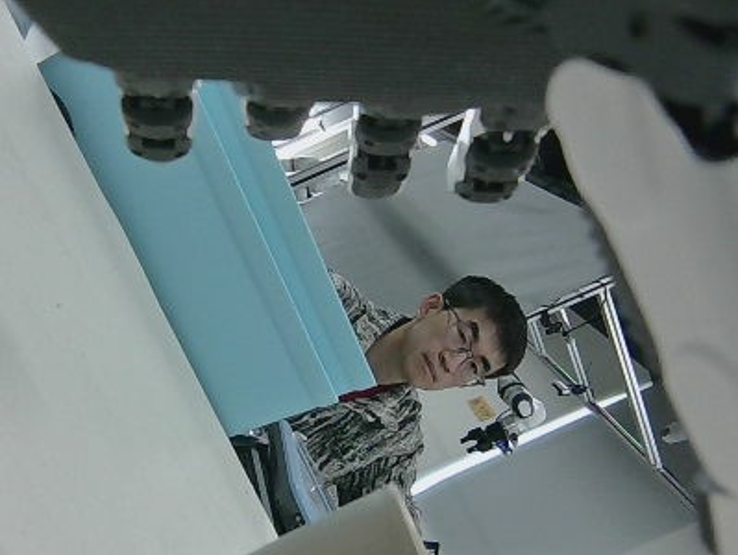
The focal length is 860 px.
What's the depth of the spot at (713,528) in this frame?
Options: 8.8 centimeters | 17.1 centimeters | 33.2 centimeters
8.8 centimeters

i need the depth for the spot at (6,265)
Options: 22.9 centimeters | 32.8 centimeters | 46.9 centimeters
32.8 centimeters

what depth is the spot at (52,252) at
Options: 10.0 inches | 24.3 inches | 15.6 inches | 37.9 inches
15.6 inches

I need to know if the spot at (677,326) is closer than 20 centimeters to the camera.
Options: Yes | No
Yes

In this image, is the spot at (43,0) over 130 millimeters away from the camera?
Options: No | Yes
No

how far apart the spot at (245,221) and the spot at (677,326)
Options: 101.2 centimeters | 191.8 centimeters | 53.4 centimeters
53.4 centimeters

